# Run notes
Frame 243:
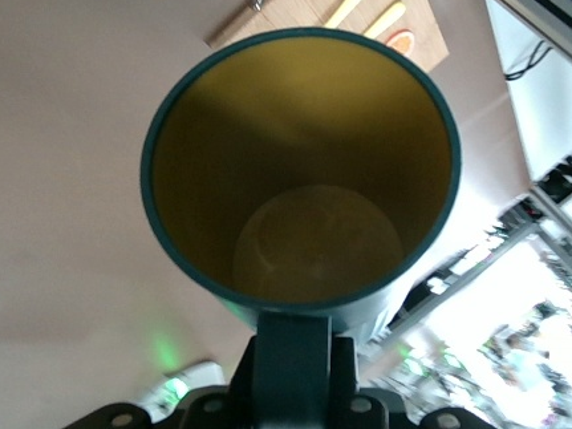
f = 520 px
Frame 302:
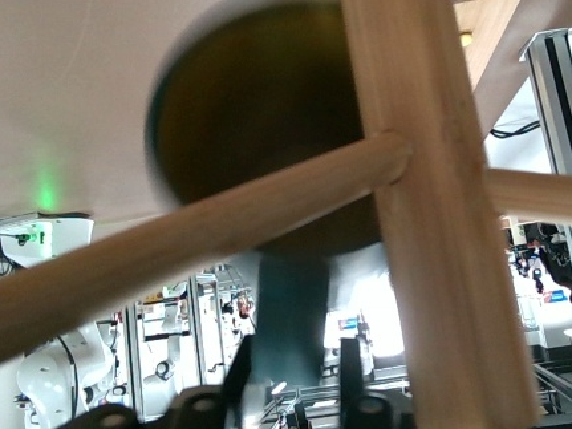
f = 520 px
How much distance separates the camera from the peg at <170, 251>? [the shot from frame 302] That's 7.5 cm.
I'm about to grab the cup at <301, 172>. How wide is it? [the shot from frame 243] It's about 8.0 cm across.
